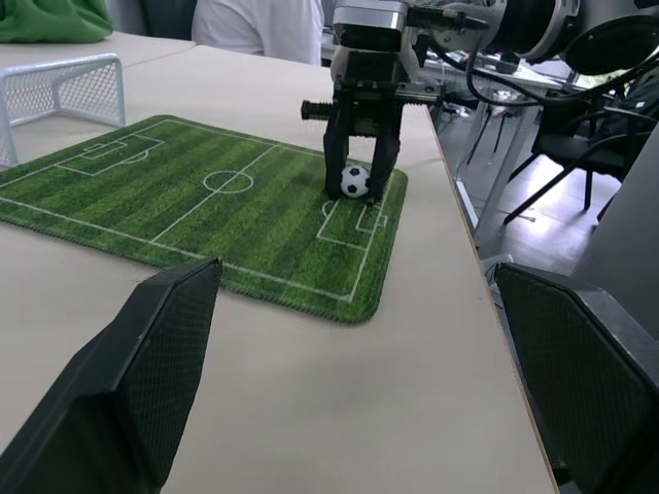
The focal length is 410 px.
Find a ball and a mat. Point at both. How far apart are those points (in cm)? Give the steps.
Ball: pixel (355, 182), depth ~ 30.8 cm
Mat: pixel (155, 197), depth ~ 26.5 cm
Gap across the image ~ 13.4 cm
Depth gap = 30.8 - 26.5 = 4.3 cm
Straight-line distance = sqrt(gap across the image**2 + depth gap**2) = sqrt(13.4**2 + 4.3**2) = 14.1 cm
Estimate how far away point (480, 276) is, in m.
0.261
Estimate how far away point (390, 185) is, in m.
0.349
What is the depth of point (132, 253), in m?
0.216
